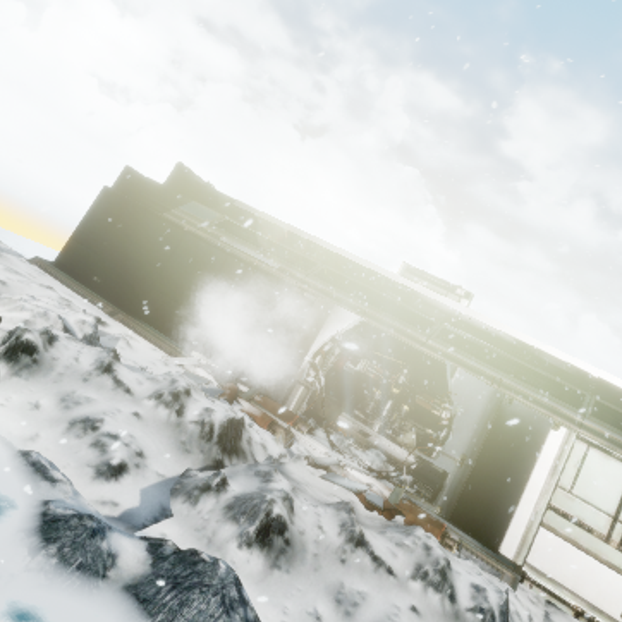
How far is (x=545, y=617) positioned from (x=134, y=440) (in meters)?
7.42

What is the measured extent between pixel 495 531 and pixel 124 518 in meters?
7.23

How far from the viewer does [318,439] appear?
41.1ft

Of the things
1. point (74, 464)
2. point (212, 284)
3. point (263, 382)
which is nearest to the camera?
point (74, 464)

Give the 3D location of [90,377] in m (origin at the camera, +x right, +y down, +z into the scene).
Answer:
(-3.56, 0.98, 9.62)

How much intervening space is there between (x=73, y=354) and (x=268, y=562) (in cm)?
485

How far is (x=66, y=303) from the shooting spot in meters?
12.9

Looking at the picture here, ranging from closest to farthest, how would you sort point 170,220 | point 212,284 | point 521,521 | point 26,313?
point 26,313, point 521,521, point 212,284, point 170,220

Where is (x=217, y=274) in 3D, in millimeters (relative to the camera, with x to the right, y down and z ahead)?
(-2411, -1069, 14744)

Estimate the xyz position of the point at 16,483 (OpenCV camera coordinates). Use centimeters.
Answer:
(-344, 195, 724)

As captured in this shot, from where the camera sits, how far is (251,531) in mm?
7772

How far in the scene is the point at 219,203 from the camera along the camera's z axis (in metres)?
18.4

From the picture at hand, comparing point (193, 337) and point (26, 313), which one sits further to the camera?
point (193, 337)

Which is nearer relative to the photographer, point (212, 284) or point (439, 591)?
point (439, 591)

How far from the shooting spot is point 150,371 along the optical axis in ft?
38.0

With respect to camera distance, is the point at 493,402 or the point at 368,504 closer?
the point at 368,504

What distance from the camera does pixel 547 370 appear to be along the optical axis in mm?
13444

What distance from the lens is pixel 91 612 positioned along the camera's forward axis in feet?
19.4

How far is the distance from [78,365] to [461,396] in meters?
7.15

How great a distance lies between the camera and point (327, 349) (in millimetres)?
12930

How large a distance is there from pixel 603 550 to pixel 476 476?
248 centimetres

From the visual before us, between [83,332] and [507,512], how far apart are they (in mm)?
8955

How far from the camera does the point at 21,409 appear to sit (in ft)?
28.1
